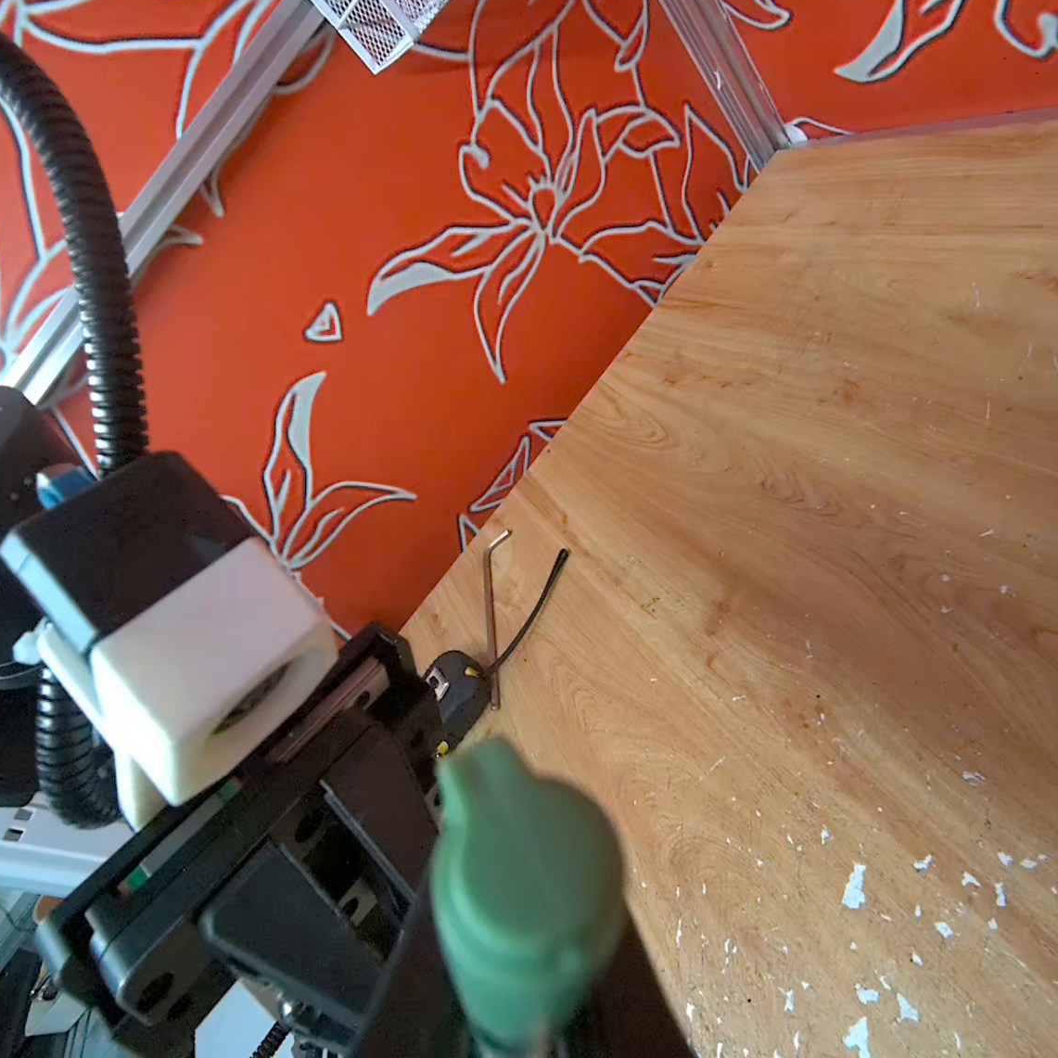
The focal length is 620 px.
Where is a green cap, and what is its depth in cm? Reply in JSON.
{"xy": [492, 901], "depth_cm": 6.3}
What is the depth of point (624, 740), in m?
0.437
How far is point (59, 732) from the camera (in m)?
0.135
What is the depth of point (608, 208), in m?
0.707
